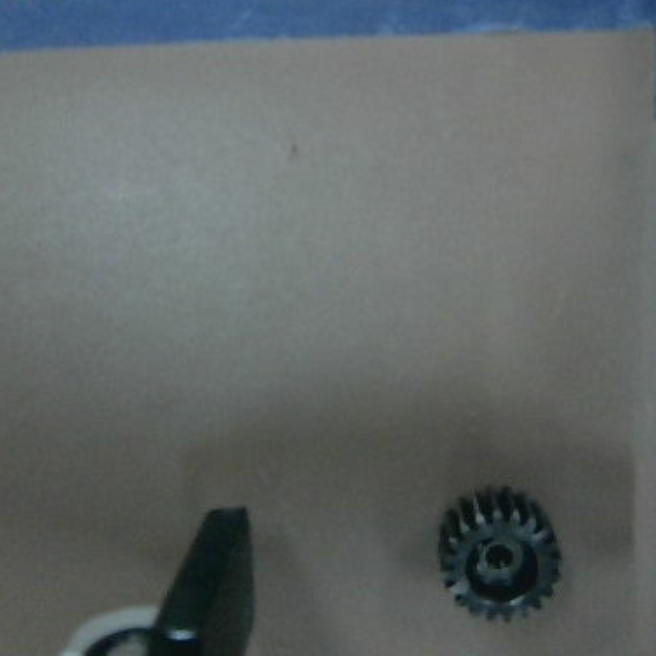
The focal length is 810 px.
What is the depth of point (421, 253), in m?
0.148
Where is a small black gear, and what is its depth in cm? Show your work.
Position in the image: (498, 550)
Edges: (480, 494), (516, 614)
Apparent size = sqrt((516 - 480)^2 + (614 - 494)^2) = 125 px
Real size ≈ 2.3 cm
Depth = focal length * real size / apparent size = 810 * 2.3 / 125 = 14.9 cm
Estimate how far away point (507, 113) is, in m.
0.145
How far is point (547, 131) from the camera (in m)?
0.146
